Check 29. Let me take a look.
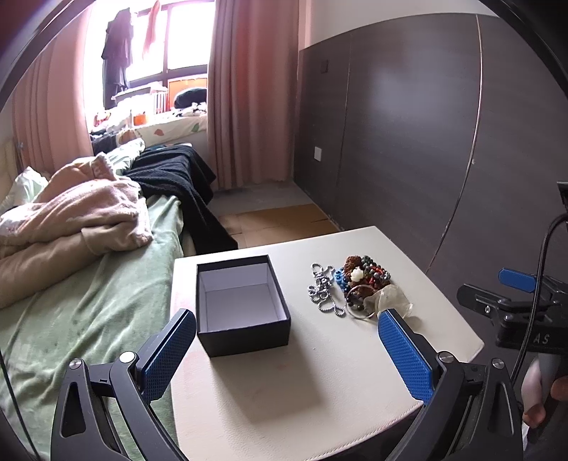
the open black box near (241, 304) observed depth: 0.294 m.
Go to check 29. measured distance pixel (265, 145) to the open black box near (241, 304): 1.476 m.
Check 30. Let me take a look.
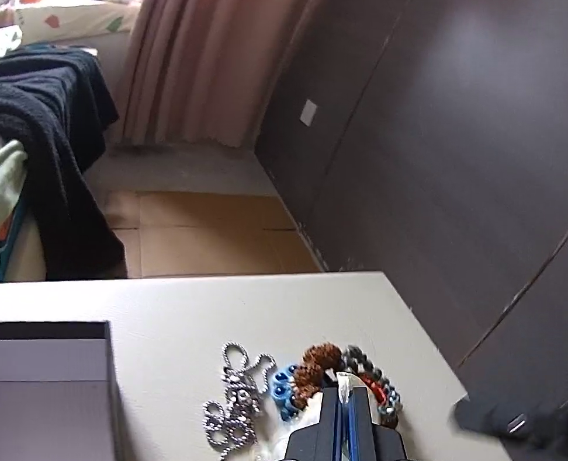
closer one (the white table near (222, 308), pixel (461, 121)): The white table near (222, 308).
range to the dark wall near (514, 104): 0.560 m.
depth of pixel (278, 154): 1.478 m.
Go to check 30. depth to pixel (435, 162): 0.738 m.
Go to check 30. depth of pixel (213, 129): 1.549 m.
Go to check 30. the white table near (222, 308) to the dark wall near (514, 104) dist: 0.640 m.
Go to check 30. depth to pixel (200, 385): 0.218 m.
